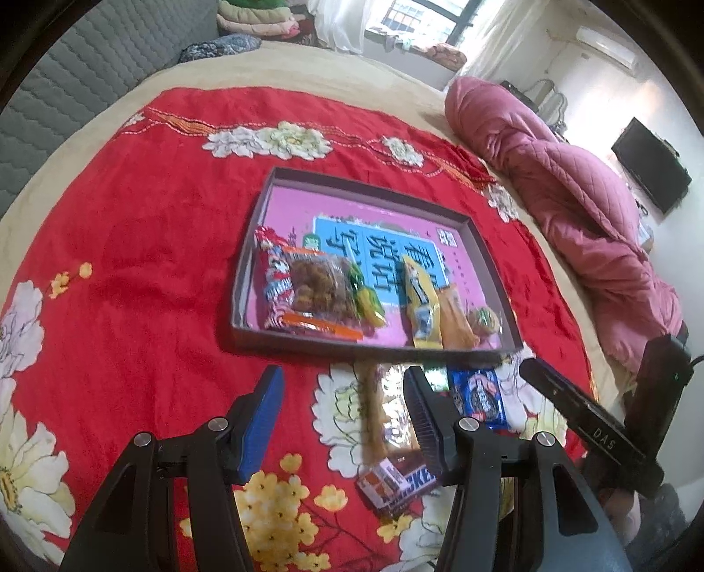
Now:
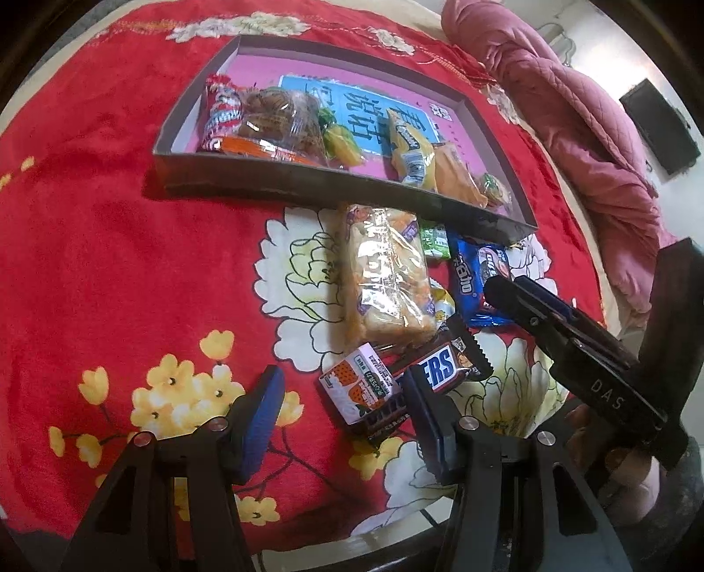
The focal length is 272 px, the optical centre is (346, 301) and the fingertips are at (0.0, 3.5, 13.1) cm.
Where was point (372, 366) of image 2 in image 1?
[388, 474]
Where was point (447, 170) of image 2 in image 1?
[449, 315]
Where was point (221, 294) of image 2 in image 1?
[290, 430]
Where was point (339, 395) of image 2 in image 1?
[369, 491]
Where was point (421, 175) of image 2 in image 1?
[429, 329]
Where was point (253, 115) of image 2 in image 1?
[303, 288]
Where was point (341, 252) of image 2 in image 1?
[370, 395]
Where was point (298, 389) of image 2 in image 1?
[344, 488]
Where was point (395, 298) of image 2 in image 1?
[407, 430]
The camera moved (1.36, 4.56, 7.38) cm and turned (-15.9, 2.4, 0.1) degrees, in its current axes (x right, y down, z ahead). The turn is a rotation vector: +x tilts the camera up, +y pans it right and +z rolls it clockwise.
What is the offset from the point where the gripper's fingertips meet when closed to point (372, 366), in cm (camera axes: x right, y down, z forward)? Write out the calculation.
Match in image 1: (388, 474)
Lens distortion: too large to triangulate
Depth ≈ 11.7 cm
Right of the camera = (x - centre x) * depth / focal length = (372 - 346) * 11.7 / 272 = 1.1 cm
Down from the camera = (y - centre y) * depth / focal length = (366 - 301) * 11.7 / 272 = 2.8 cm
Offset = (right, down, depth) - fingertips = (1.1, 2.8, 11.7) - (0.0, 3.5, 13.1) = (1.1, -0.7, -1.4) cm
If I closed now, would that point be between the fingertips? yes
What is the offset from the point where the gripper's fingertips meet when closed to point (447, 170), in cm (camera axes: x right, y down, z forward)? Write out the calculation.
Match in image 1: (449, 315)
Lens distortion: too large to triangulate
Depth ≈ 18.7 cm
Right of the camera ≈ 8.0 cm
Down from the camera ≈ -10.4 cm
Offset = (right, down, depth) - fingertips = (8.0, -10.4, 18.7) - (0.0, 3.5, 13.1) = (8.0, -13.9, 5.6) cm
If I closed now, would that point be between the fingertips? no
